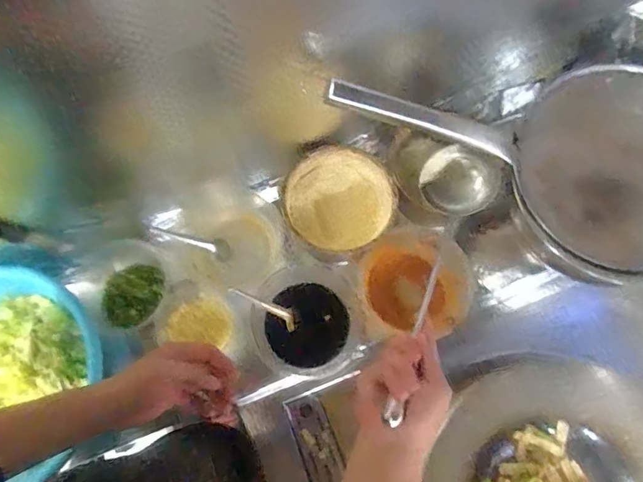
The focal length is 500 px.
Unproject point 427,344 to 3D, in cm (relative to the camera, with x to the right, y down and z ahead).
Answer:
(11.2, 10.9, 53.1)

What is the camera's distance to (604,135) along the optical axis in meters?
0.745

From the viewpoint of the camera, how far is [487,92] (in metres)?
0.853

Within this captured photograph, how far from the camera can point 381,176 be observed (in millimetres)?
826

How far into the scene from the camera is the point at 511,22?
0.701 metres

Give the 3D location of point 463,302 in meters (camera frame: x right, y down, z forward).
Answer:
(0.219, 0.095, 0.776)

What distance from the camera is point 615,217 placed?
74.7 cm

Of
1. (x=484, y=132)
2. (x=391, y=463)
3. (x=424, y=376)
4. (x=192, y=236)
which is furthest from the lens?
(x=192, y=236)

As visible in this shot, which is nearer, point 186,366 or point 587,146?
point 186,366

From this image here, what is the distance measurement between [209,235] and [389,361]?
1.395 ft

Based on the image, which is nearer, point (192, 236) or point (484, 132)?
point (484, 132)

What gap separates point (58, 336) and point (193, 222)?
0.867ft

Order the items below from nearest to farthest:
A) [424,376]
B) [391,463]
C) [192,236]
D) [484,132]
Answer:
[391,463] → [424,376] → [484,132] → [192,236]

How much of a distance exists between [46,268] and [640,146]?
0.915 meters

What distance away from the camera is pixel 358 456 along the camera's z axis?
17.97 inches

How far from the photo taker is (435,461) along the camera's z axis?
33.34 inches

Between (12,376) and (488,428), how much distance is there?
757 mm

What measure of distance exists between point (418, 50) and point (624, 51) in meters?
0.374

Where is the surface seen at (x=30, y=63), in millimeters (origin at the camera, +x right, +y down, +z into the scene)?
(-294, -180, 491)

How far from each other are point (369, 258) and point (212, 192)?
0.274m

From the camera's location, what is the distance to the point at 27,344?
2.390ft

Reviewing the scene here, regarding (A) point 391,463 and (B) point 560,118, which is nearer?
(A) point 391,463

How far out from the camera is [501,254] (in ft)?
2.827
